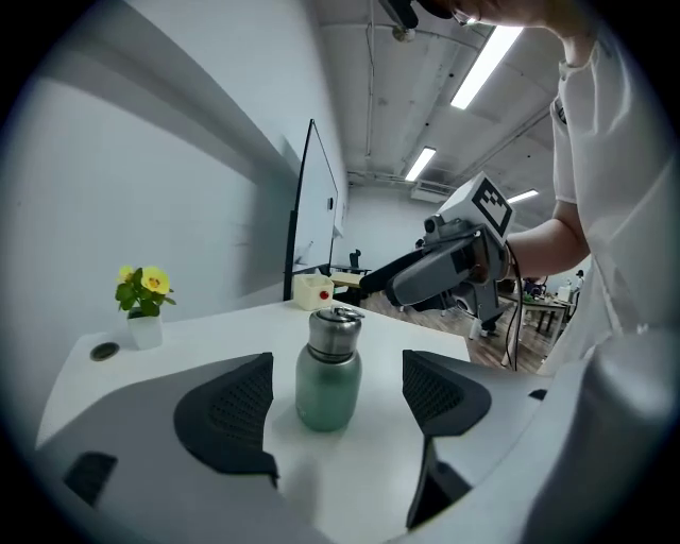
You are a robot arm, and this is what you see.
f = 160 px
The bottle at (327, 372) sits 13.4 centimeters from the camera.
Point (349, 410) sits 14.5 centimeters from the camera.
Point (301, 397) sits 14.3 centimeters from the camera.
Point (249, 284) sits 94.2 centimeters from the camera.
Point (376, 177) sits 416.1 centimeters from the camera.
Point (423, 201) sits 453.8 centimeters from the camera.
